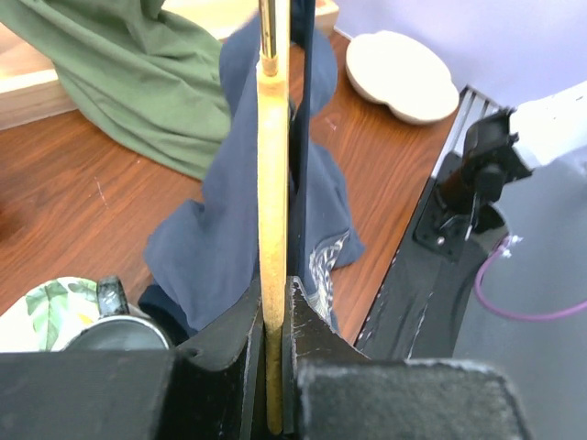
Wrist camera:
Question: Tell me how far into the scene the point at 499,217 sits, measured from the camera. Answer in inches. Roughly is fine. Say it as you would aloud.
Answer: Twenty-two inches.

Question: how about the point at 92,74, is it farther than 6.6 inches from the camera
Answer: Yes.

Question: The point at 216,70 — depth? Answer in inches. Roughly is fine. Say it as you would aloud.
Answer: Nineteen inches.

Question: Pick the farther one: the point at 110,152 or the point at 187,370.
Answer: The point at 110,152.

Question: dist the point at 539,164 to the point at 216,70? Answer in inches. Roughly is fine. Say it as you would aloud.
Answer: Seventeen inches.

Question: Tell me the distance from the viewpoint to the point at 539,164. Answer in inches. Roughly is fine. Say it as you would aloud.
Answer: Sixteen inches.

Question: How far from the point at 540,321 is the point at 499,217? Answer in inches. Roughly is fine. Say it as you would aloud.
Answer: Six inches.

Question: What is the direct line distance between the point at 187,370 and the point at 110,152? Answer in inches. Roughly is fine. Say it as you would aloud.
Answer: Eighteen inches.

